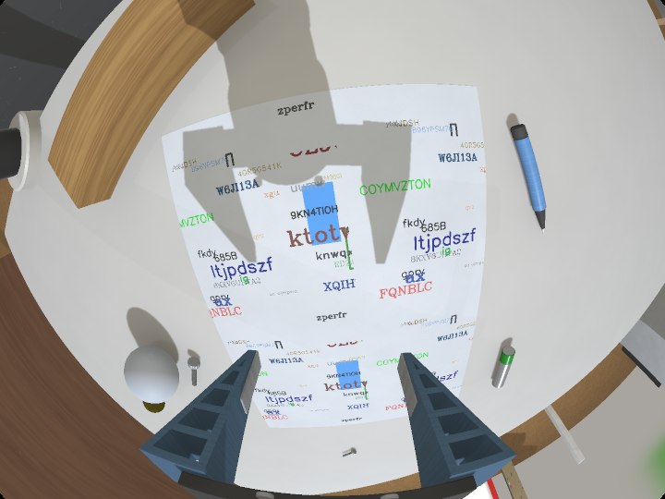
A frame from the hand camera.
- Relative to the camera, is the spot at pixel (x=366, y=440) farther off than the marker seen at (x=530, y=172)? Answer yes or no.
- Yes
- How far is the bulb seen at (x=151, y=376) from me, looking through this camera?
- 155 mm
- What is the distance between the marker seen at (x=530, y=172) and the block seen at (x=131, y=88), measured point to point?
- 253 mm
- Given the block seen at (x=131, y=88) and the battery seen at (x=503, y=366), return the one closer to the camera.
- The block
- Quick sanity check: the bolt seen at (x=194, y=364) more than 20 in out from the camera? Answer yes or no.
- No
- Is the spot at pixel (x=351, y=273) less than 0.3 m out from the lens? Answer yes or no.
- Yes
